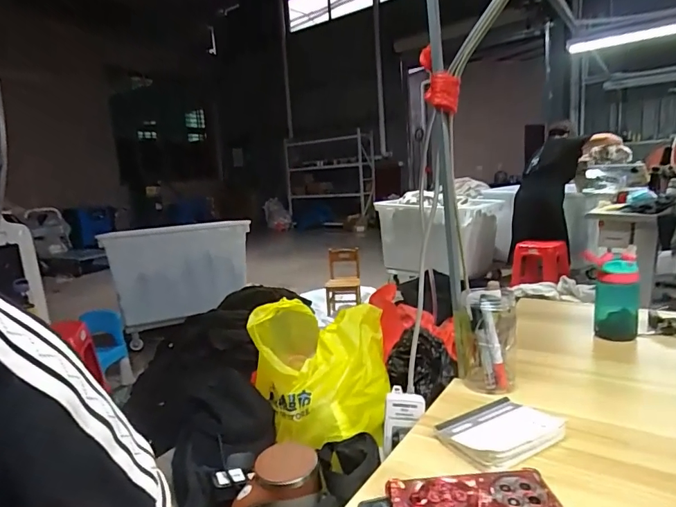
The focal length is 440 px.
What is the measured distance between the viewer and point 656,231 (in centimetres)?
235.9

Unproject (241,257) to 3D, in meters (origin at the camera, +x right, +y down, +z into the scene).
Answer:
(-0.643, 0.025, 2.928)

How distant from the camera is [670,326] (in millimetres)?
848

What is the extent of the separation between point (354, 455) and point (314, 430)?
2.83 inches

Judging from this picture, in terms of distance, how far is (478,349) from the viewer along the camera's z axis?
691mm

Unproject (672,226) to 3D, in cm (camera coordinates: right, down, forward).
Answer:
(179.4, -14.7, 235.6)

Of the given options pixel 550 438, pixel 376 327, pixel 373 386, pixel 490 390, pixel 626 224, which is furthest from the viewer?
pixel 626 224

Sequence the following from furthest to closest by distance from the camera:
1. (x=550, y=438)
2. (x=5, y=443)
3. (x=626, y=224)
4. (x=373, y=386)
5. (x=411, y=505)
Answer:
(x=626, y=224), (x=373, y=386), (x=550, y=438), (x=411, y=505), (x=5, y=443)

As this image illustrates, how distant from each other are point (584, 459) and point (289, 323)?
0.568 metres

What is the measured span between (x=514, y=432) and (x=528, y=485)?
113mm

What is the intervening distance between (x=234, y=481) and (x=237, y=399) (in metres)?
0.152

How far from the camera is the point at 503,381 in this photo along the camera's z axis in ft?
2.314

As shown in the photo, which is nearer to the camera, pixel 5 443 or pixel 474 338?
pixel 5 443

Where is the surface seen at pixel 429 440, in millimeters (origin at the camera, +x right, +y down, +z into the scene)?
(121, 249, 584)

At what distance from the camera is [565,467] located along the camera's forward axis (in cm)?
51.0

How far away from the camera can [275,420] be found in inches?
31.73

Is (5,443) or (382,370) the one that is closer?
(5,443)

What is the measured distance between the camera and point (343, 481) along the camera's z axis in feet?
1.874

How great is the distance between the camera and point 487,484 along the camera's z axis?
0.458 meters

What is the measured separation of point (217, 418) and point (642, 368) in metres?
0.724

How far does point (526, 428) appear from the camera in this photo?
1.833ft

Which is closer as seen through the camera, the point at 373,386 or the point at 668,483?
the point at 668,483

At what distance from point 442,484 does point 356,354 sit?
32.2 cm
